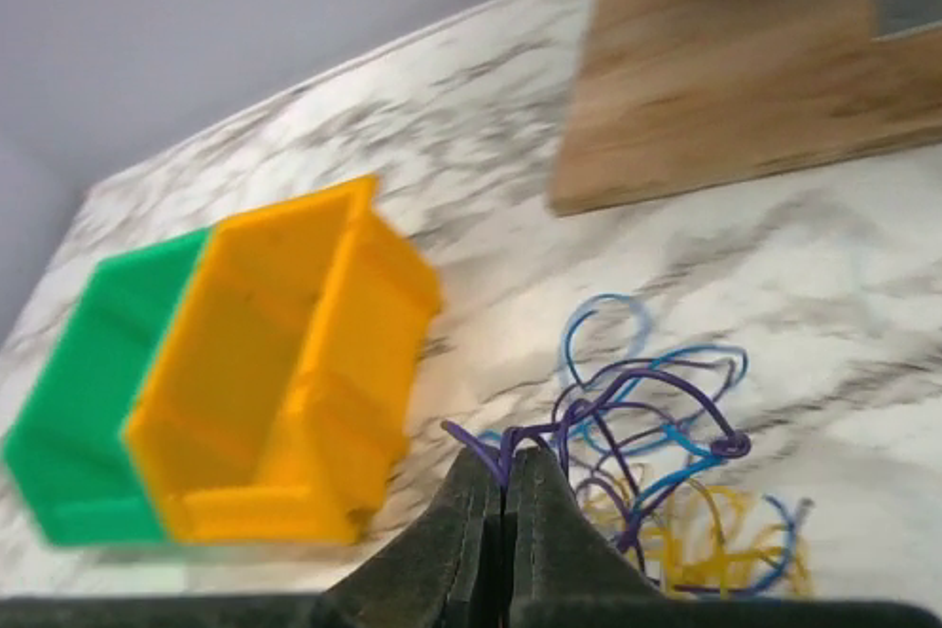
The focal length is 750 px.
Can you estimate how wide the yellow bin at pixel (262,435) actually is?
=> 0.136m
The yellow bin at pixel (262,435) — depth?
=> 0.433m
